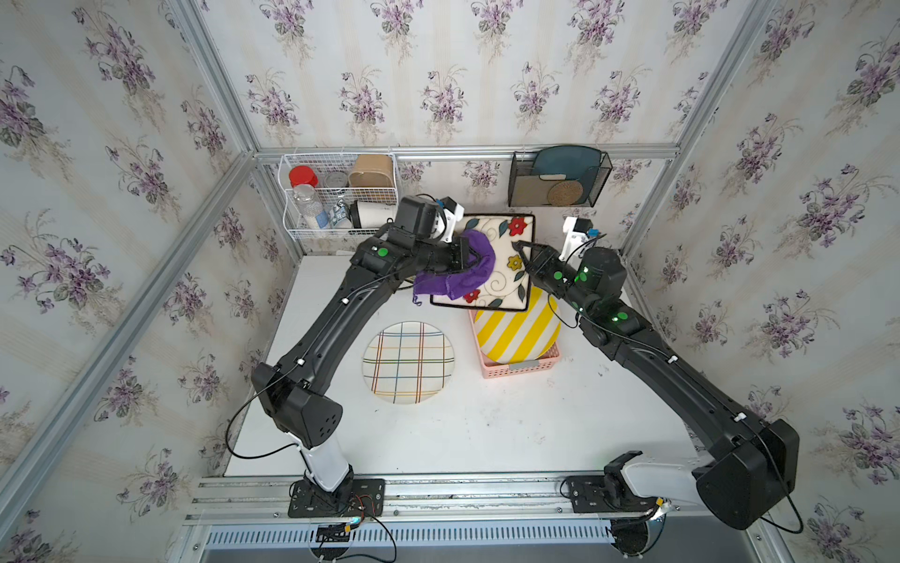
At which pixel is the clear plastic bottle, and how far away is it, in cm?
(303, 194), 86.8 cm
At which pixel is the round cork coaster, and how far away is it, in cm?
(563, 193), 98.7 cm
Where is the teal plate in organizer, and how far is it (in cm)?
(581, 164), 97.3 cm
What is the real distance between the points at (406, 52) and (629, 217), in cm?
86.6
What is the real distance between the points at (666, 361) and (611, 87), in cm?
72.5
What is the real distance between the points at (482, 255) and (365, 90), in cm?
54.0
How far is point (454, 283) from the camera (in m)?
0.713
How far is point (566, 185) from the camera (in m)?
0.969
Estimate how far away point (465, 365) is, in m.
0.949
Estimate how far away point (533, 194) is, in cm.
98.8
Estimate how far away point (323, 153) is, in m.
0.945
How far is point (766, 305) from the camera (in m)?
0.746
